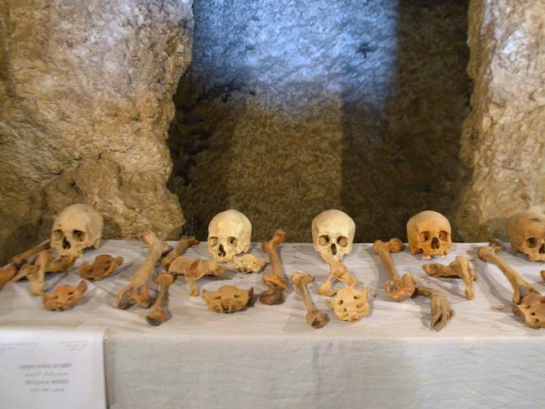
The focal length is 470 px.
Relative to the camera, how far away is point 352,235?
197 centimetres

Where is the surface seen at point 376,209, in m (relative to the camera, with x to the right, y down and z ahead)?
(0.72, 0.03, 3.25)

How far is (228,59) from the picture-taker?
3.14 meters

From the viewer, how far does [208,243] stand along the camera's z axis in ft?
6.35

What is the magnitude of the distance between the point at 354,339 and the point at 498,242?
1.04 m

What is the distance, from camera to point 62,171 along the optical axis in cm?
228

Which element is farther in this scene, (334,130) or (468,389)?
(334,130)

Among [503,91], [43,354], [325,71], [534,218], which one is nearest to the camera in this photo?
[43,354]

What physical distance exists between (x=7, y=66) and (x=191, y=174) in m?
1.33

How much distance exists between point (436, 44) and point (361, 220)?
1.25m

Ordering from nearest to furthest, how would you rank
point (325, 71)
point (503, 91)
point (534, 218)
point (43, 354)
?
point (43, 354) → point (534, 218) → point (503, 91) → point (325, 71)

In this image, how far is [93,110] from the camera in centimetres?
216

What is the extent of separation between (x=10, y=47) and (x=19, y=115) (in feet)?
0.95

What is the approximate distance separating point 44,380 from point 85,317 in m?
0.22

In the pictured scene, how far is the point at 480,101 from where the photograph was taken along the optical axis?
2.31m

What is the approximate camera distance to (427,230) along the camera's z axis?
192cm

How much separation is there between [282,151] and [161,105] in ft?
3.56

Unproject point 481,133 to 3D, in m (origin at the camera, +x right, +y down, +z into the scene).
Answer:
(1.02, -0.35, 2.31)

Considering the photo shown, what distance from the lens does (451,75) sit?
122 inches

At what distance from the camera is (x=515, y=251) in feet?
6.44

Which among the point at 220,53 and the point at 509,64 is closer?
the point at 509,64

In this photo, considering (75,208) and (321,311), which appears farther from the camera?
(75,208)

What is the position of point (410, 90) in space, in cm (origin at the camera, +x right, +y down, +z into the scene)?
(91, -75, 314)
